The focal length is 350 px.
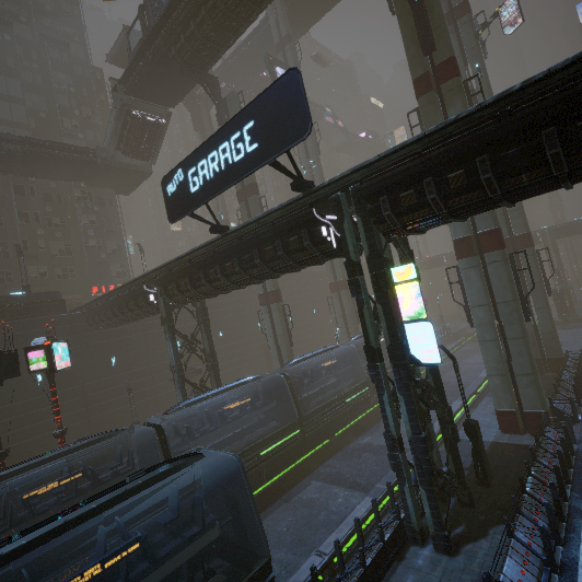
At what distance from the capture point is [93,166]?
33.3 meters

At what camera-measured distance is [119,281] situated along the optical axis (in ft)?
141

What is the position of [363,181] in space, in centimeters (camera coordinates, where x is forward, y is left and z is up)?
(1104, -223, 342)

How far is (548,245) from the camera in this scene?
5599 cm

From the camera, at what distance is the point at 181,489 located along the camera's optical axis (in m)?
14.6

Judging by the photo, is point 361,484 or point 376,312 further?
point 361,484

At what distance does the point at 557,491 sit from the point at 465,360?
29784 millimetres

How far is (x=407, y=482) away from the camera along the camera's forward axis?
1178 cm

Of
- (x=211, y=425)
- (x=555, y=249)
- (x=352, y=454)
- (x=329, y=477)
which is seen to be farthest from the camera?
(x=555, y=249)

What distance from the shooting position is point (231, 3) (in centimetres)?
2183

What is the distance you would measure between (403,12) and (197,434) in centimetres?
2462

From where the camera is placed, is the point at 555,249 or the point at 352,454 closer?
the point at 352,454

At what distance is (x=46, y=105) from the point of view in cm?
4033

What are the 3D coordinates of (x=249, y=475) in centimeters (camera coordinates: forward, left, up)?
(1737, 208, -917)

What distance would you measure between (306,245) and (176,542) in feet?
32.0

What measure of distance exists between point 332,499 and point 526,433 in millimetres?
10143

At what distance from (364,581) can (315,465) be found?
11.4 m

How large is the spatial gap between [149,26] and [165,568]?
32.1m

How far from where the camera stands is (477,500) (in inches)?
537

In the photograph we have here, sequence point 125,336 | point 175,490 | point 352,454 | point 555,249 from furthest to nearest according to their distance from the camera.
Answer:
point 555,249 > point 125,336 > point 352,454 > point 175,490

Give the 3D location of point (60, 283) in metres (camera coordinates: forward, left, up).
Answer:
(37.88, 26.03, 0.80)

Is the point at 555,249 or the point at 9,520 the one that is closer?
the point at 9,520

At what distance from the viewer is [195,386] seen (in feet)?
69.0
